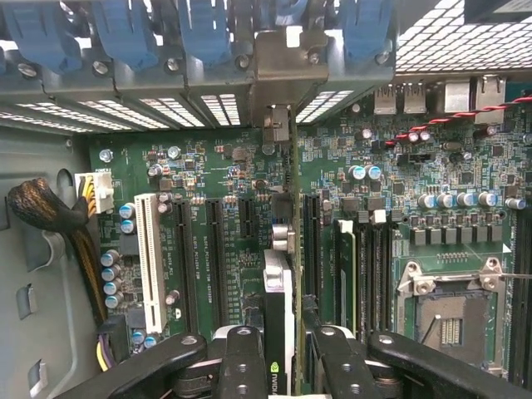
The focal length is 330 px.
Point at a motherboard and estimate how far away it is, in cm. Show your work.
Position in the image: (409, 216)
Endpoints: (100, 242), (516, 242)
Size in pixels = 516 − 100 = 416 px
Physical size ≈ 27.7 cm
Distance from the camera = focal length × physical size / size in pixels = 330 × 27.7 / 416 = 22.0 cm
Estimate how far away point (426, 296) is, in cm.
21.9
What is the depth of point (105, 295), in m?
0.209
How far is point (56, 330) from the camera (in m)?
0.172
